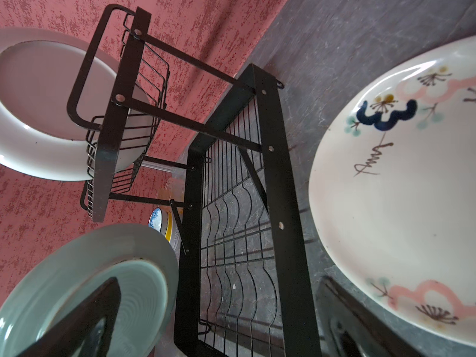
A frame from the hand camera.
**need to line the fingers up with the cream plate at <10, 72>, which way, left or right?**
left

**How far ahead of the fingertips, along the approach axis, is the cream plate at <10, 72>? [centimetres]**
17.7

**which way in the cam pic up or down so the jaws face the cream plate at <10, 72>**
up

